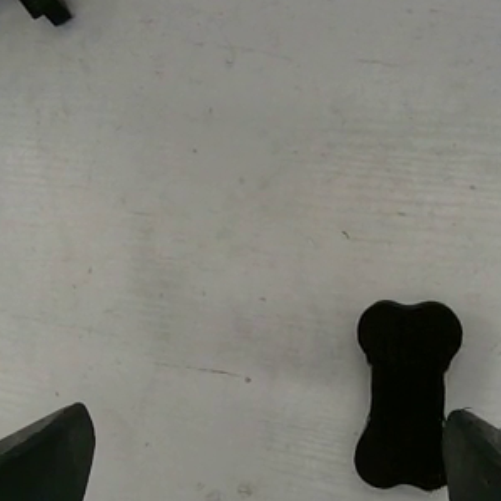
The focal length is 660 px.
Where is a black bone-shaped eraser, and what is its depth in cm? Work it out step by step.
Pixel: (411, 344)
Edge pixels: (405, 482), (410, 305)
Size in the image = √((410 − 405)² + (482 − 305)²) = 177 px
Actual size ≈ 6.8 cm
Distance = focal length × actual size / size in the image = 660 × 6.8 / 177 = 25.4 cm
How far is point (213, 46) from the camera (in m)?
0.27
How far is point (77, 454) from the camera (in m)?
0.14
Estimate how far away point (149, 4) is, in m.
0.27
